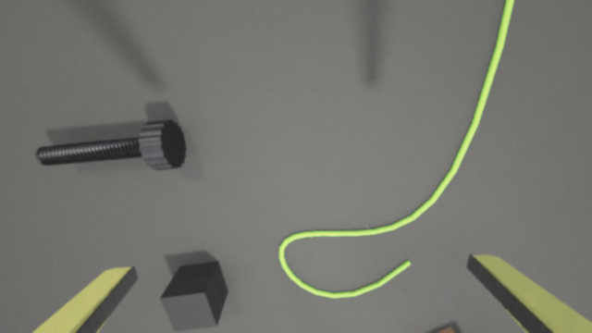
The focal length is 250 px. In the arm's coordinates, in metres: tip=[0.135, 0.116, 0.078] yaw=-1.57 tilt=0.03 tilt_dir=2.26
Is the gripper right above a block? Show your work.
Block: at (195, 296)
Where the gripper would land: (299, 163)
Gap right in the picture ≈ -0.071 m
Gap up in the picture ≈ -0.080 m
Picture right, in the arm's axes = (cos(yaw), sin(yaw)) = (cos(-1.57), sin(-1.57)) = (0.001, -1.000)
Picture up, in the arm's axes = (-sin(yaw), cos(yaw)) = (1.000, 0.001)
Move = gap right × picture right + gap up × picture up = -0.071 × (0.001, -1.000) + (-0.080) × (1.000, 0.001) = (-0.080, 0.071) m
New position = tip + move = (0.135, 0.116) + (-0.080, 0.071) = (0.055, 0.187) m
Distance to move = √((-0.080)² + 0.071²) = 0.107 m
Lined up (within 0.02 m)? 0.107 ≥ 0.02, so no
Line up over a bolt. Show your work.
Bolt: at (154, 147)
Where the gripper would land: (299, 163)
Gap right in the picture ≈ -0.077 m
Gap up in the picture ≈ 0.020 m
Picture right, in the arm's axes = (cos(yaw), sin(yaw)) = (cos(-1.57), sin(-1.57)) = (0.001, -1.000)
Picture up, in the arm's axes = (-sin(yaw), cos(yaw)) = (1.000, 0.001)
Move = gap right × picture right + gap up × picture up = -0.077 × (0.001, -1.000) + 0.020 × (1.000, 0.001) = (0.020, 0.077) m
New position = tip + move = (0.135, 0.116) + (0.020, 0.077) = (0.155, 0.193) m
Distance to move = √(0.020² + 0.077²) = 0.080 m
Lined up already (within 0.02 m)? 0.080 ≥ 0.02, so no
